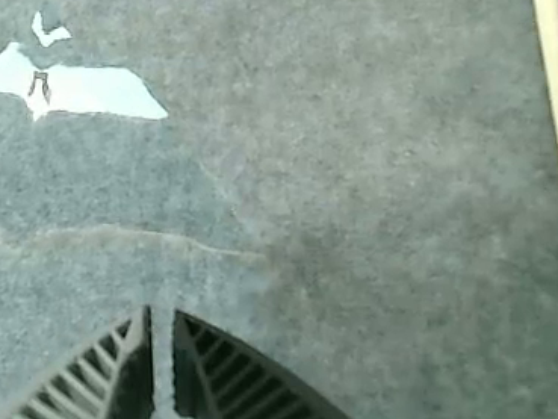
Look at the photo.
- Let me know the depth of the white scuff at [71, 86]. [centimeters] Answer in JSON.
- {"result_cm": 19.2}
- distance from camera to point [539, 86]? [centimeters] Answer in JSON.
- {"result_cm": 16.9}
- Find the depth of point [371, 55]. [centimeters] Answer in JSON.
- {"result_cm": 17.8}
- Estimate depth: point [40, 235]. [centimeters] Answer in JSON.
- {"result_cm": 18.1}
- Depth of point [35, 114] from the viewer? [centimeters] Answer in JSON.
- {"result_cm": 19.2}
- What distance separates the white scuff at [71, 86] from point [40, 235]? [centimeters] Answer in JSON.
- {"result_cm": 4.4}
- Give the depth of point [386, 259] relative to the camera. [centimeters] Answer in JSON.
- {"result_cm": 16.4}
- Give me the range from the camera to point [73, 303]. [centimeters] Answer in JSON.
- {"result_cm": 17.4}
